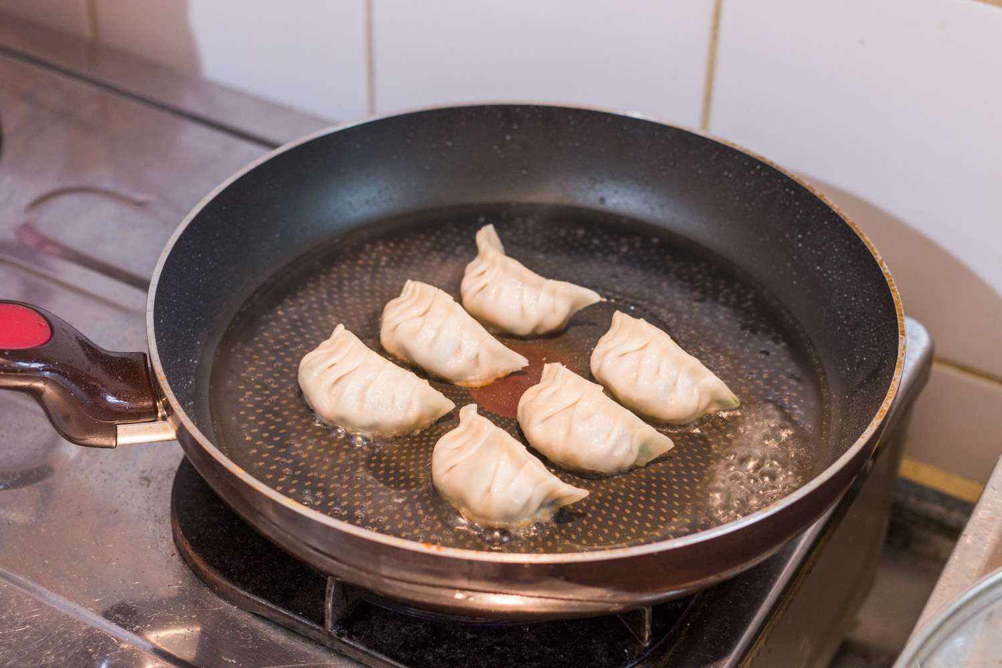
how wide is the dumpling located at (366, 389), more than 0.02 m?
yes
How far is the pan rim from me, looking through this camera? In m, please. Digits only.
0.532
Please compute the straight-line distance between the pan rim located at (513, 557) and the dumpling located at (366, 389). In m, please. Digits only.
0.148
